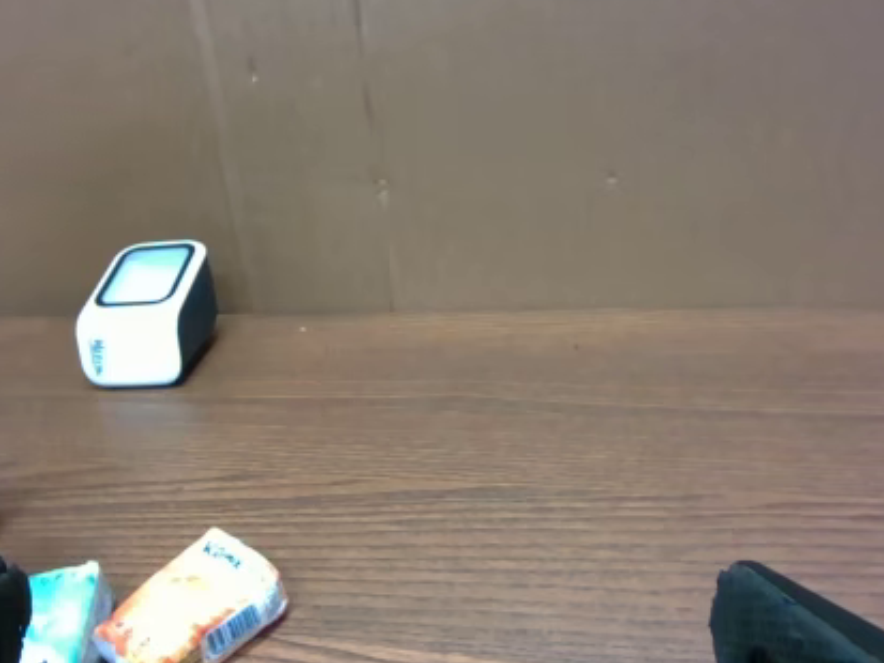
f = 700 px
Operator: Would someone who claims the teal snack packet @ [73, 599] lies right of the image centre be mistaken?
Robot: yes
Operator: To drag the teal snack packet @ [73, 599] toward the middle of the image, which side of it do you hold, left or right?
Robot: right
